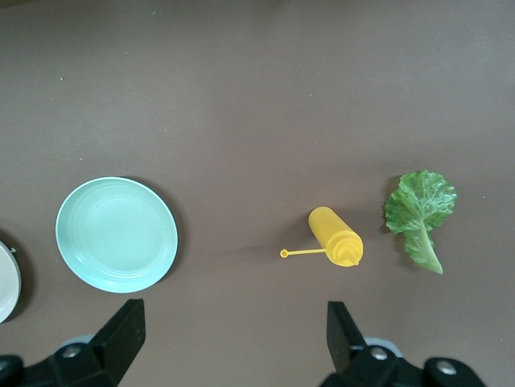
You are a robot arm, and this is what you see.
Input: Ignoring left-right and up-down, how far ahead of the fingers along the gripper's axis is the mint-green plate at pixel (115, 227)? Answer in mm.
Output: 361
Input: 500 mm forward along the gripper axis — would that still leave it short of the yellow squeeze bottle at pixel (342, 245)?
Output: No.
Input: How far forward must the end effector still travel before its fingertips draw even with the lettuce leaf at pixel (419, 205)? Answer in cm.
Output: 34
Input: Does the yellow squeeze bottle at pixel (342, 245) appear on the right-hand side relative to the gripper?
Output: Yes.
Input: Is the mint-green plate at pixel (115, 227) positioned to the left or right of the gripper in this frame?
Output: left
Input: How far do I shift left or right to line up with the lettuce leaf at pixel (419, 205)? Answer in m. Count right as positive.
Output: 0.28
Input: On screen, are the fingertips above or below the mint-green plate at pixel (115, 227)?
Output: Below.
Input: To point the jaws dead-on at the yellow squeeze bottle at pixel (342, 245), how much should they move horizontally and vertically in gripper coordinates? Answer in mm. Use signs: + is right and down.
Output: [115, 28]
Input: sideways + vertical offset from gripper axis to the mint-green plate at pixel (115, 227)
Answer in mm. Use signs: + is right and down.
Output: [-230, 38]
